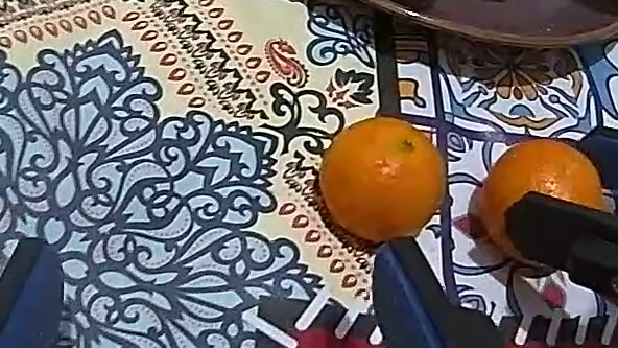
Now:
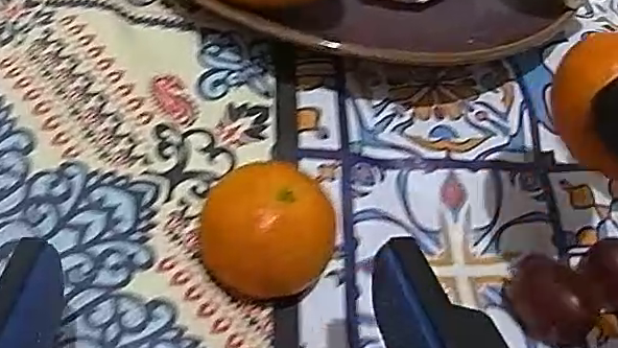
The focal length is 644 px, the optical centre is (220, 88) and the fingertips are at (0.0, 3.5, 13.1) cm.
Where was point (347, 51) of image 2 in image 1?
[445, 29]
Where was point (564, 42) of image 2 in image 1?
out of view
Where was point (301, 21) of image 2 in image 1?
[402, 0]
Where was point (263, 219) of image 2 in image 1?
[384, 166]
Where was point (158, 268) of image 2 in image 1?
[279, 211]
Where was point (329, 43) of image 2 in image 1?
[432, 19]
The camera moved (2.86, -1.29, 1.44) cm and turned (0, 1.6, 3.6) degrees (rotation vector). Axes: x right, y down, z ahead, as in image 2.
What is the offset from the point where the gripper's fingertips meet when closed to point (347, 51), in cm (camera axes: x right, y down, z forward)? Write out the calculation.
In image 1: (445, 29)
Lens distortion: too large to triangulate
Depth by eye ≈ 18.1 cm
Right of the camera = (x − centre x) × depth / focal length = (347 − 220) × 18.1 / 644 = 3.6 cm
Down from the camera = (y − centre y) × depth / focal length = (51 − 88) × 18.1 / 644 = -1.0 cm
Offset = (right, down, depth) − fingertips = (3.6, -1.0, 18.1) − (0.0, 3.5, 13.1) = (3.6, -4.5, 5.0) cm
Between the fingers? no
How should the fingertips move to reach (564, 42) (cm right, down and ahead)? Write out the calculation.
In image 1: out of view, so can't triangulate
Depth by eye ≈ 22.1 cm
Right of the camera ≈ 13.1 cm
Down from the camera ≈ -1.8 cm
Offset = (right, down, depth) − fingertips = (13.1, -1.8, 22.1) − (0.0, 3.5, 13.1) = (13.1, -5.3, 9.0) cm
Between the fingers? no
